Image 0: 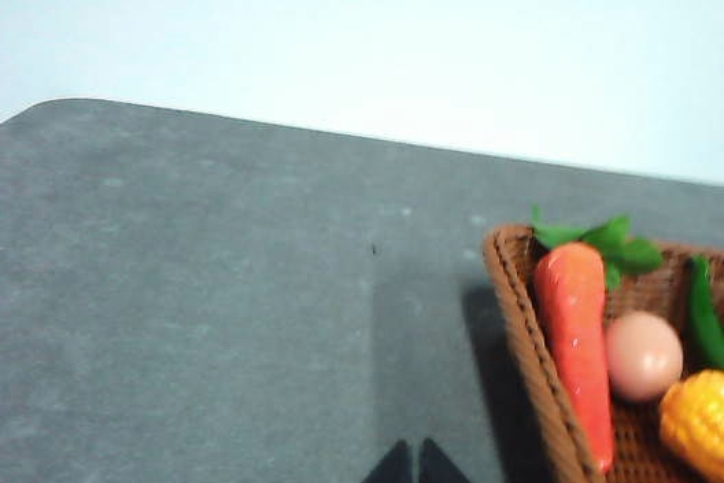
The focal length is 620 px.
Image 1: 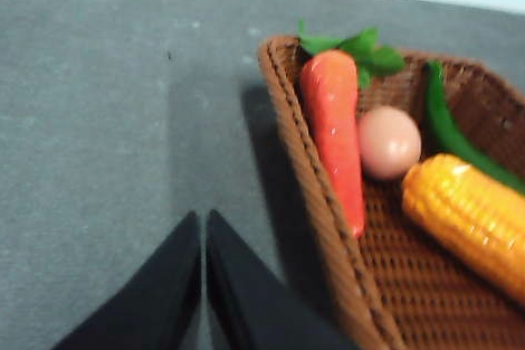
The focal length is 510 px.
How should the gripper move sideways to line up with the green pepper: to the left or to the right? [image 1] right
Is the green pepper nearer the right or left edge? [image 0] right
